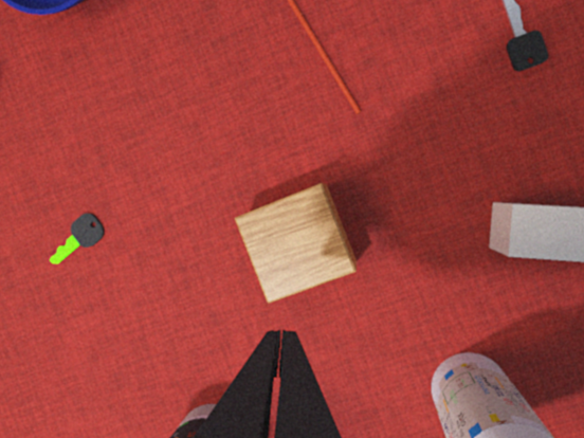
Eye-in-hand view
how far away is the bottle located at (491, 419) from the camera in this shot about 19.2cm
In this picture, how far from the camera is the spot at (551, 234)? about 22.1cm
From the camera, how far is the block located at (296, 242)? about 24.4cm
Going by depth from the camera, is the spot at (569, 371) the nearer one relative to the key located at (80, 236)? Write 1 for yes and 0 for no. 1
How far is the spot at (43, 239) away from the bottle located at (491, 419)? about 28.7cm
Estimate depth: the spot at (137, 14). about 28.4cm
Camera-to-spot at (160, 435) range? about 30.1cm
